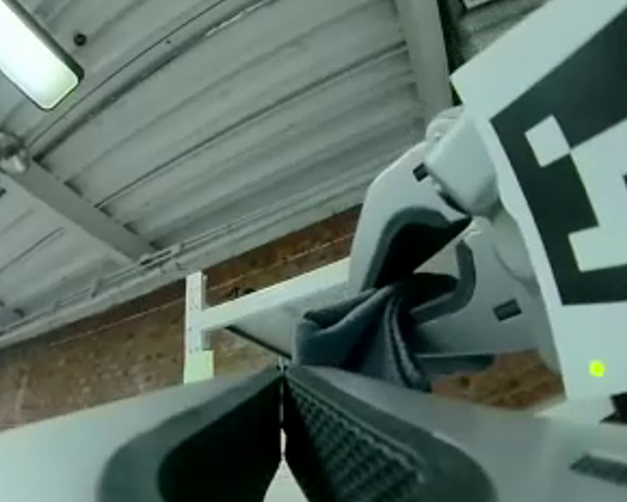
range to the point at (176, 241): 213 centimetres.
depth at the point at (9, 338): 225 centimetres.
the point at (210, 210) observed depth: 194 centimetres.
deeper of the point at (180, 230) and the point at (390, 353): The point at (180, 230).
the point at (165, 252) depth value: 184 centimetres.
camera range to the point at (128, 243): 190 centimetres.
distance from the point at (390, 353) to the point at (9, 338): 356 centimetres.
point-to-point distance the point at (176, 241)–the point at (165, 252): 30 centimetres.
